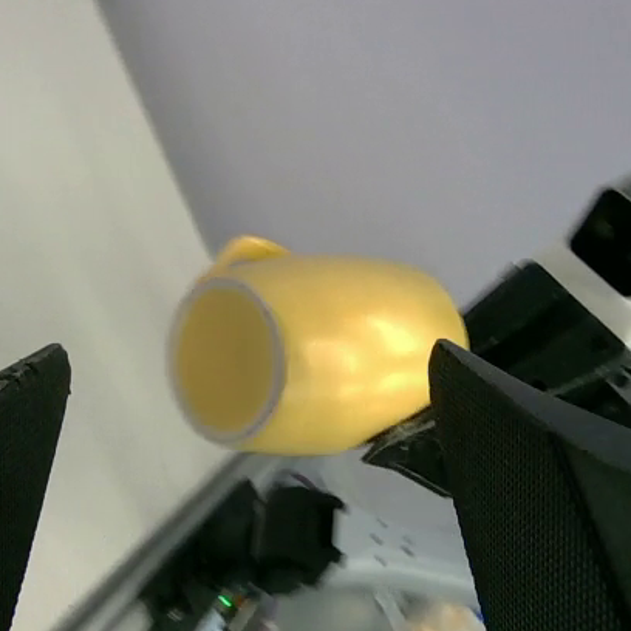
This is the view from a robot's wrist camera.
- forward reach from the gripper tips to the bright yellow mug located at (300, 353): 0.8 inches.
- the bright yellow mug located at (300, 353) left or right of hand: Right.
